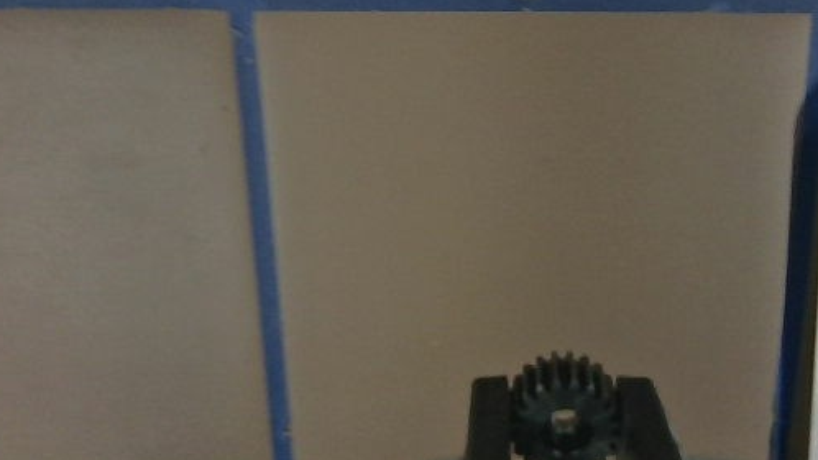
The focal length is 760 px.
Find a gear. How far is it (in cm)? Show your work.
Pixel: (565, 421)
Endpoints: (513, 414), (616, 414)
Span in the image = 616 − 513 = 103 px
True span ≈ 1.9 cm
Depth = focal length × true span / span in the image = 760 × 1.9 / 103 = 14.0 cm
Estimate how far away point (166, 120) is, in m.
0.33
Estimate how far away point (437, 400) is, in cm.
36.3
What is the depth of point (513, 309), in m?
0.35
